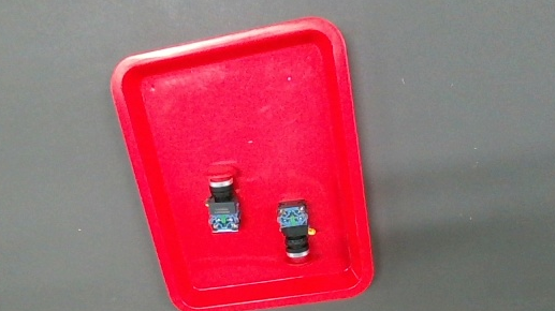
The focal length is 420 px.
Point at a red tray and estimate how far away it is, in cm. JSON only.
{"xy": [253, 104], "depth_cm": 48.6}
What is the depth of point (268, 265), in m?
0.54
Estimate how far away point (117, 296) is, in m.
0.58
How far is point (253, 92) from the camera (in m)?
0.48
